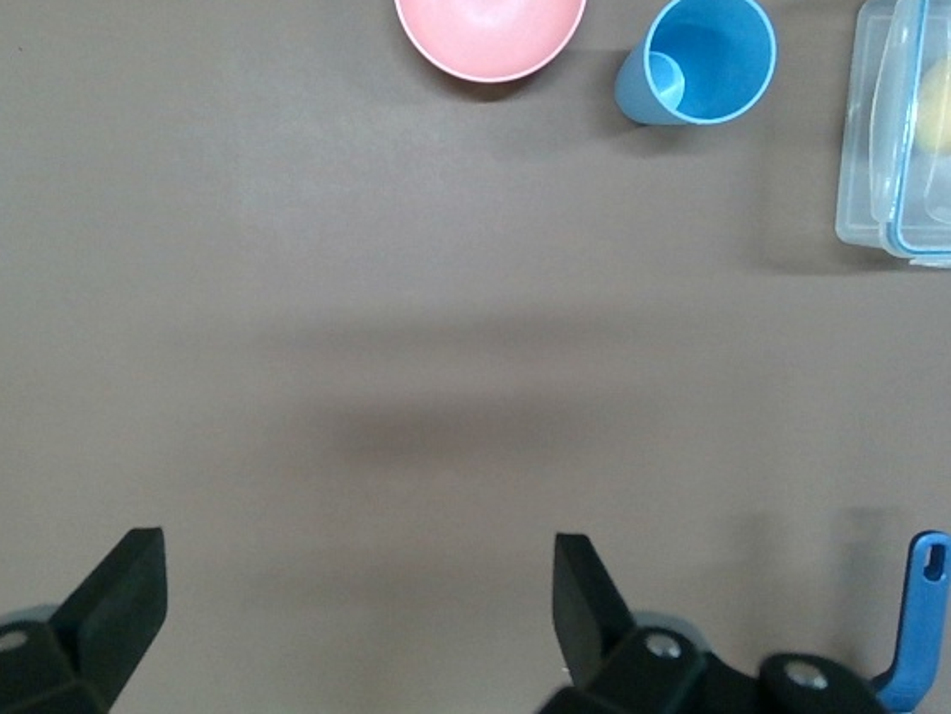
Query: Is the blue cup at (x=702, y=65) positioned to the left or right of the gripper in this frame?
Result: The side of the gripper that the blue cup at (x=702, y=65) is on is the right.
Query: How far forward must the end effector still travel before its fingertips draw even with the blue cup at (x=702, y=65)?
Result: The forward distance from the fingertips along the approach axis to the blue cup at (x=702, y=65) is 34 cm.
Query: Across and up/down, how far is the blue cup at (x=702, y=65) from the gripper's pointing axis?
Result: To line the gripper up with the blue cup at (x=702, y=65) in its own frame, it should move 23 cm right and 20 cm up.
